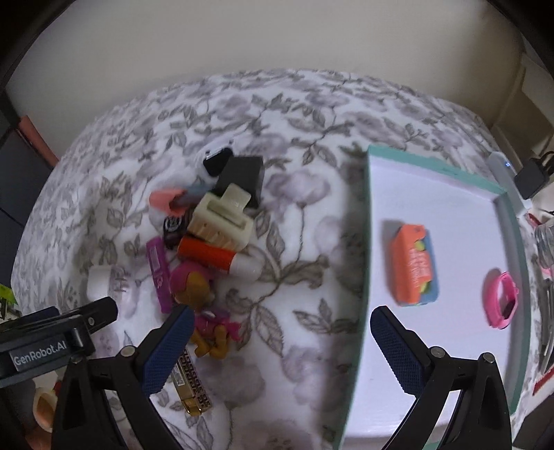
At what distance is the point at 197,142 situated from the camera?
0.263 m

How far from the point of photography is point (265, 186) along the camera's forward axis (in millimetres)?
218

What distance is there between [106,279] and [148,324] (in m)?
0.066

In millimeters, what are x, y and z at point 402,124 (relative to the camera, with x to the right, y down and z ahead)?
(187, -184, 251)

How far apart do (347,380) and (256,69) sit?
0.561m

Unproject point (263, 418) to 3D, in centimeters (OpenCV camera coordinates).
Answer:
(-1.4, 14.2, 13.0)

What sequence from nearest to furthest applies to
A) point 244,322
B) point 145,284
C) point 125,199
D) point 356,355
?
point 356,355, point 244,322, point 145,284, point 125,199

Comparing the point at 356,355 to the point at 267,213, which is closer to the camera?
the point at 356,355

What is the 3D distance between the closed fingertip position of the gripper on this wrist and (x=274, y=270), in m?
0.055

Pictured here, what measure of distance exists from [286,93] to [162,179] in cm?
24.3

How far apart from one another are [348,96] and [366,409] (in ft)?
1.372

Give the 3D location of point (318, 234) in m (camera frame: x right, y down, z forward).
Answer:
(0.034, -0.009, 0.191)

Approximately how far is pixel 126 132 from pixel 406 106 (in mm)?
565

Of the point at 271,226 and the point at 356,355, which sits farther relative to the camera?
the point at 271,226

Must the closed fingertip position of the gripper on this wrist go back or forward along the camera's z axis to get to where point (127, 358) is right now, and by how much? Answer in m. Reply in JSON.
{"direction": "back", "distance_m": 0.073}

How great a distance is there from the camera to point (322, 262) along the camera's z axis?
18.1cm

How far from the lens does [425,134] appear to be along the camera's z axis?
9.49 inches

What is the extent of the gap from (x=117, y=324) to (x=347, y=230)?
26.1 cm

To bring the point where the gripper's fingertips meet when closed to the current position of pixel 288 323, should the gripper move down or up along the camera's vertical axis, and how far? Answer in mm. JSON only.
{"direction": "down", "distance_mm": 28}

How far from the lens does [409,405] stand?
0.117 metres

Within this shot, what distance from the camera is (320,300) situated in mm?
168

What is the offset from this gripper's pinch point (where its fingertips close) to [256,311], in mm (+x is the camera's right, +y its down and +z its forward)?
(-21, 19, 40)

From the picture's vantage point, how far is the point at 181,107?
323 mm

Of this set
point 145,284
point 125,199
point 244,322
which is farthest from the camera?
point 125,199

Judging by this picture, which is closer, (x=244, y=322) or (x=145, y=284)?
(x=244, y=322)

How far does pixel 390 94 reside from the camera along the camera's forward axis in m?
0.289

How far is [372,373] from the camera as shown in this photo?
13.7 centimetres
